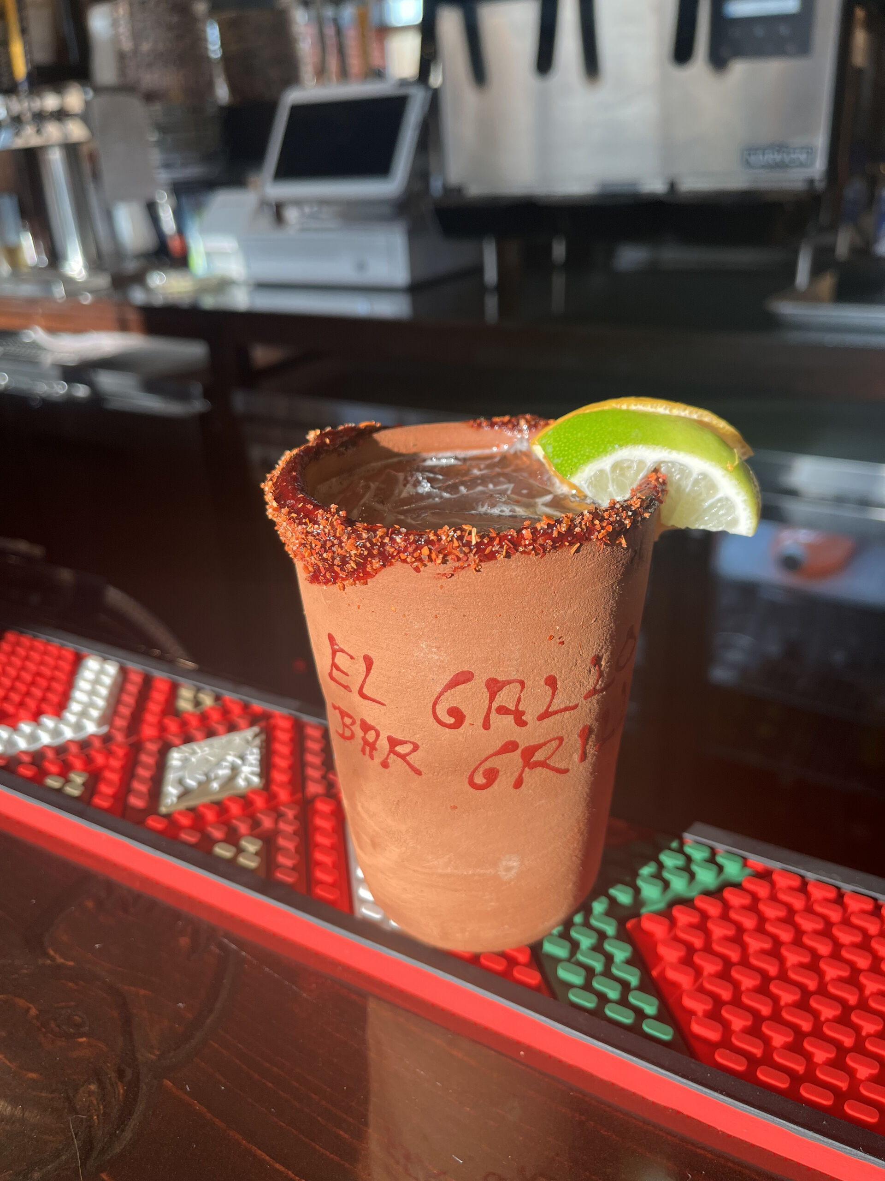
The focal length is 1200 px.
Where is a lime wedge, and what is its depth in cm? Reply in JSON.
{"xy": [664, 448], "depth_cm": 31.2}
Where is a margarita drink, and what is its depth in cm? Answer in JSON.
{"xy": [469, 663], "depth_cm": 29.3}
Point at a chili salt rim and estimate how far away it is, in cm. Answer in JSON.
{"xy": [421, 549], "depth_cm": 27.9}
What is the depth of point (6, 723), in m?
0.435
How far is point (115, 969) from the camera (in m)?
0.334
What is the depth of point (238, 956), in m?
0.339
